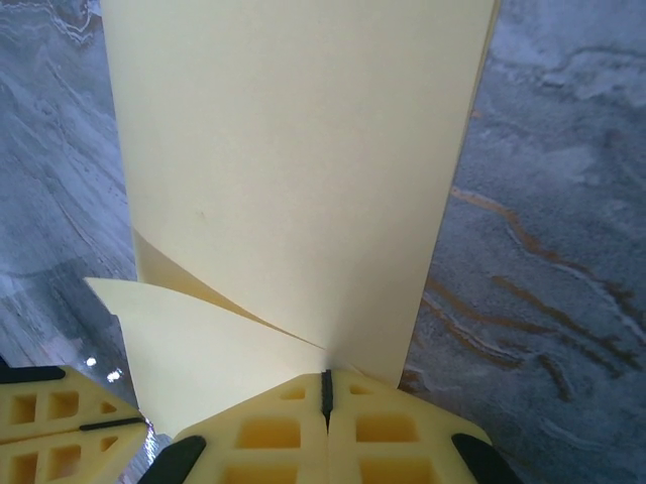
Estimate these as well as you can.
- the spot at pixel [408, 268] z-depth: 73 millimeters
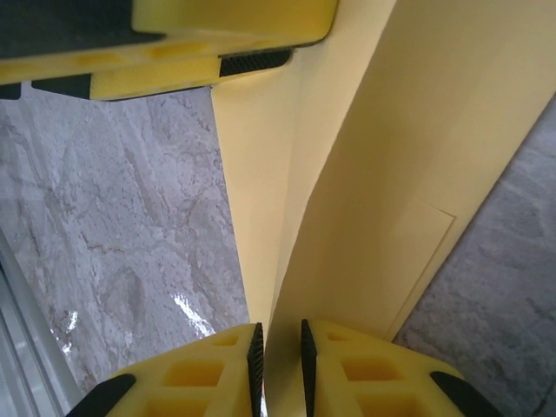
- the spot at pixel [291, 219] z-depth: 95 millimeters
